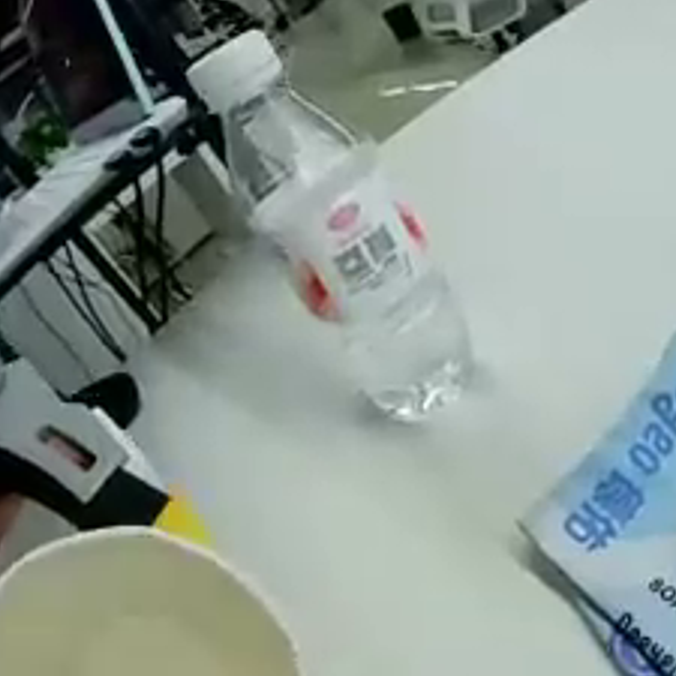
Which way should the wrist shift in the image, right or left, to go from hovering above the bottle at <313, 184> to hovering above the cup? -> left
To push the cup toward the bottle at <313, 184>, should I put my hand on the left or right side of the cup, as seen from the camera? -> left
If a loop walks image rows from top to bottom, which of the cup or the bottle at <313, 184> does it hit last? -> the cup
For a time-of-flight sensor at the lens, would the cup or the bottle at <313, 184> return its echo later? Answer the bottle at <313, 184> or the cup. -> the bottle
